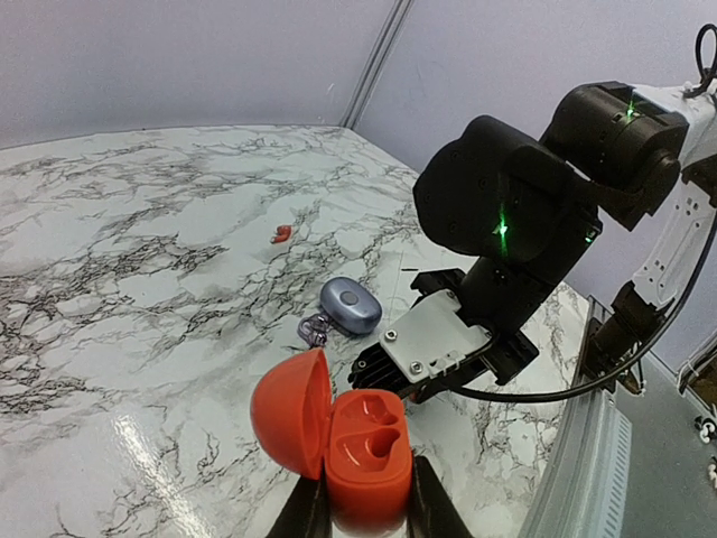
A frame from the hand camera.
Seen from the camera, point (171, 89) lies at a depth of 0.527 m.
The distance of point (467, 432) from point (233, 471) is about 0.204 m.
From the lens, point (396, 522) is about 0.076 m away.
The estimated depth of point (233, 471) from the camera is 0.211 m.
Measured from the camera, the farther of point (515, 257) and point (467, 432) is point (467, 432).
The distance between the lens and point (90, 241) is 0.298 m.
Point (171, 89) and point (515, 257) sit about 0.611 m from each other.
